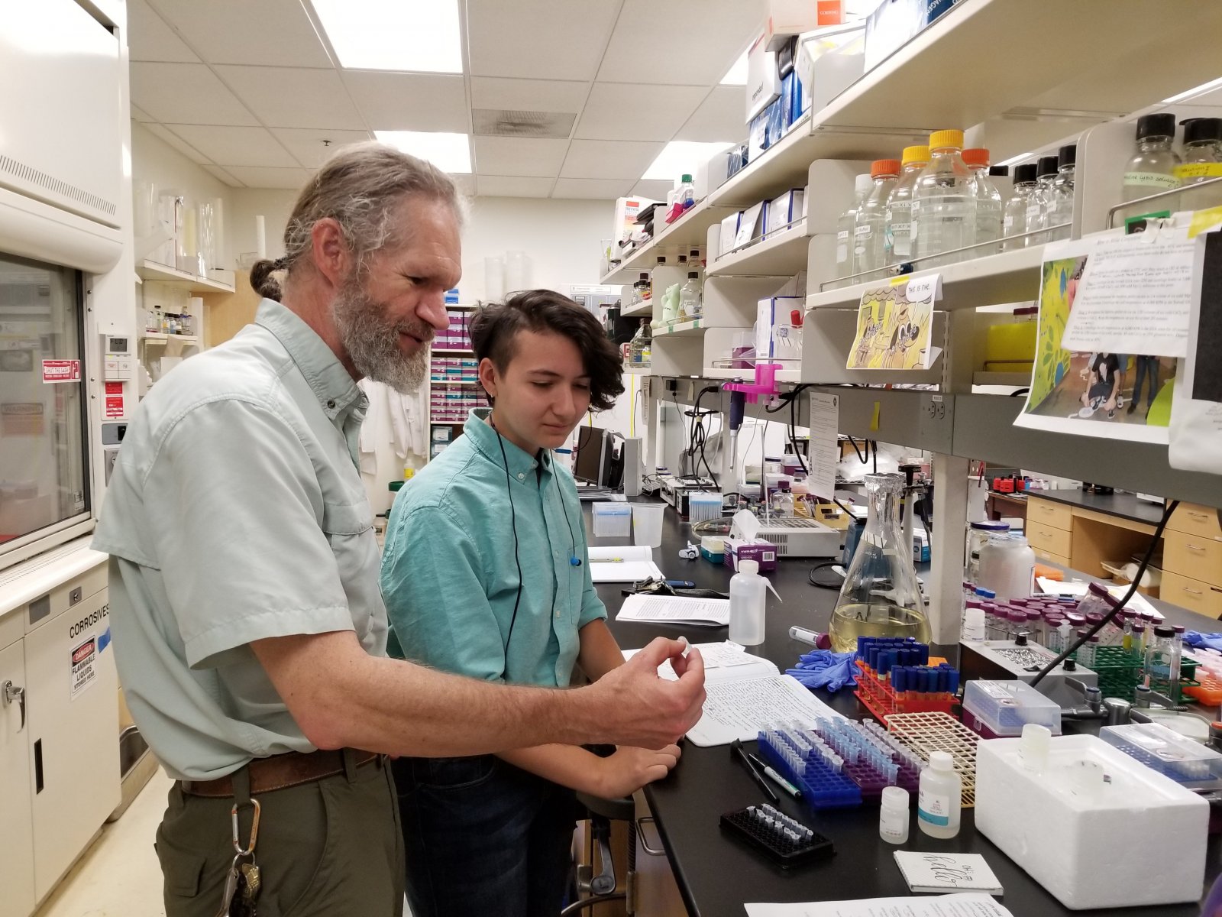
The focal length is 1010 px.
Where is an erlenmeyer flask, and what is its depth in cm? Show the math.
Pixel: (880, 576)
Endpoints: (874, 636), (890, 474)
Apparent span = √((890 - 874)² + (636 - 474)²) = 163 px
Real span ≈ 30.9 cm
Depth = focal length × real span / apparent span = 1010 × 30.9 / 163 = 191.5 cm
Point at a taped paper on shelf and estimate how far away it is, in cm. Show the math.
Pixel: (1091, 372)
Endpoints: (1044, 250), (1129, 440)
Apparent span = √((1129 - 1044)² + (440 - 250)²) = 208 px
Real span ≈ 23.8 cm
Depth = focal length × real span / apparent span = 1010 × 23.8 / 208 = 115.6 cm
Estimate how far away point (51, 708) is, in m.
2.512
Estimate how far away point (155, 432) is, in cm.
118.7
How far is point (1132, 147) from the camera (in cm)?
113.3
